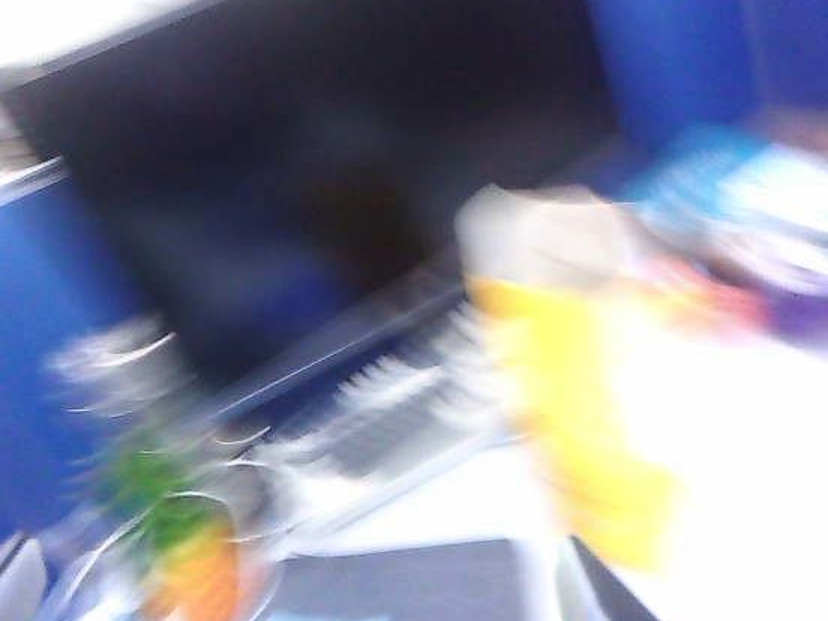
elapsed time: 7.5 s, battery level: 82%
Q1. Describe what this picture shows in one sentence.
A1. A very blurry, tilted view of a white surface with a large dark screen, a yellow and whitish object, and other colourful items in front of blue panels.

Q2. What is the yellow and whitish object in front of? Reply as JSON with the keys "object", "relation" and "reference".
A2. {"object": "yellow and whitish object", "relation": "in front of", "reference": "large dark screen"}

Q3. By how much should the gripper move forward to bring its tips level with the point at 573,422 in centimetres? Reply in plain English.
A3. 31.6 centimetres forward.

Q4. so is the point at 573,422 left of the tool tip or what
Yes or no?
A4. No.

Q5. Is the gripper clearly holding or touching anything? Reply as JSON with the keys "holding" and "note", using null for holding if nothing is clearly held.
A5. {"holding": null, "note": "nothing is clearly held, though the photo is very blurry"}

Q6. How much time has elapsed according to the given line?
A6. The elapsed time is 7.5 s.

